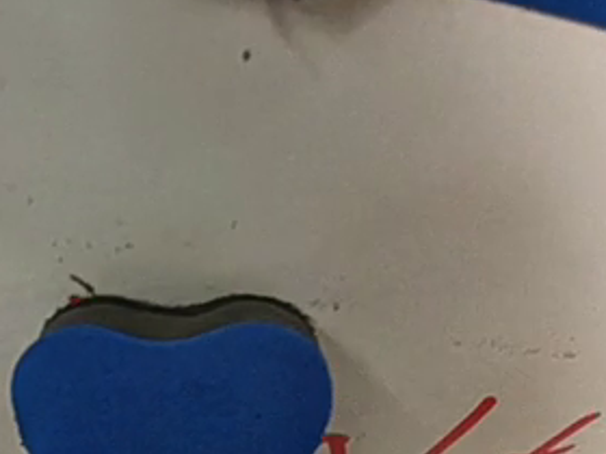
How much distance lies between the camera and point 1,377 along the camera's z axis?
11.1cm

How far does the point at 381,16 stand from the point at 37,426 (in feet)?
0.196

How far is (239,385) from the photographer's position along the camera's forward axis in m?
0.082

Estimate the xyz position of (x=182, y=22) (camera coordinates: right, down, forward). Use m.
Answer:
(-0.012, -0.021, 0.074)

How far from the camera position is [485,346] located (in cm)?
10.7

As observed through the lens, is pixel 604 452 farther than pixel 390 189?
Yes

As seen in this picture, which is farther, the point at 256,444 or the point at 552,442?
the point at 552,442

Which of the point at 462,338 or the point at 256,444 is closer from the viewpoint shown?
the point at 256,444

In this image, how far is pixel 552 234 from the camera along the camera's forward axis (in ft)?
0.306

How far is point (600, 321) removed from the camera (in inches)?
4.13

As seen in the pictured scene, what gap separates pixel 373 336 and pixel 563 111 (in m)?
0.042

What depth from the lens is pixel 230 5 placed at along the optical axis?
72mm

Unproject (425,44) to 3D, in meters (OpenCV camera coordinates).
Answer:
(0.013, -0.019, 0.076)

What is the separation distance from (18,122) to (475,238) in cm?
5.8

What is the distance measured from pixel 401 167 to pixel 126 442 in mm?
45

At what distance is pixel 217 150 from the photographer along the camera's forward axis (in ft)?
0.276

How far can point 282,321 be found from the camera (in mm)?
86

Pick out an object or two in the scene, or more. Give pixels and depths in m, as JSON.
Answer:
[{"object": "blue eraser", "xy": [167, 439], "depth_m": 0.081}]
